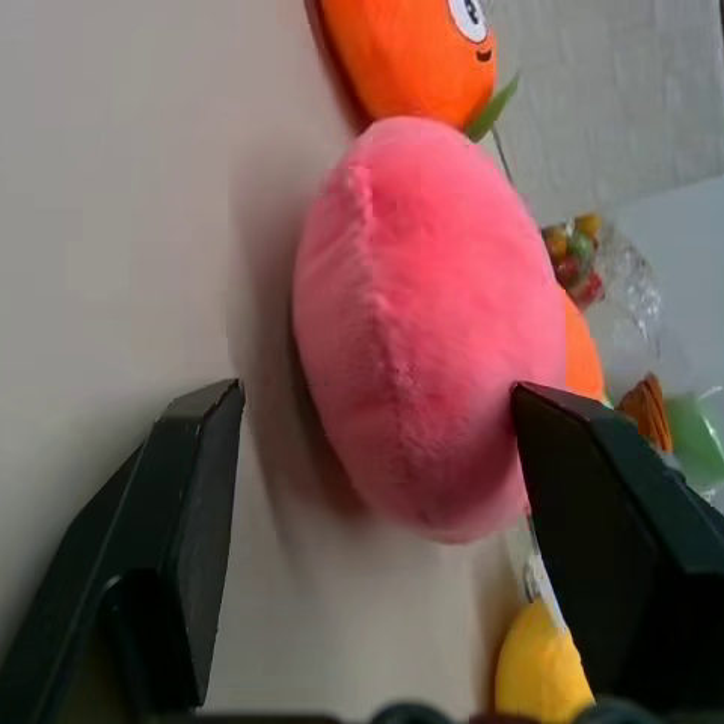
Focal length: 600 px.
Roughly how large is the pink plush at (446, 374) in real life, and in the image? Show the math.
Actual span ≈ 7.9 cm
Edges: (362, 136), (500, 525)
Apparent span = √((500 - 362)² + (525 - 136)²) = 413 px
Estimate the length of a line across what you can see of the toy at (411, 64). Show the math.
Actual span ≈ 5.5 cm
Edges: (343, 64), (496, 64)
Apparent span = 496 - 343 = 153 px
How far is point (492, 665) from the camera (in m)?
0.21
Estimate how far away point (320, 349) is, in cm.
11.3
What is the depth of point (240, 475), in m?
0.11
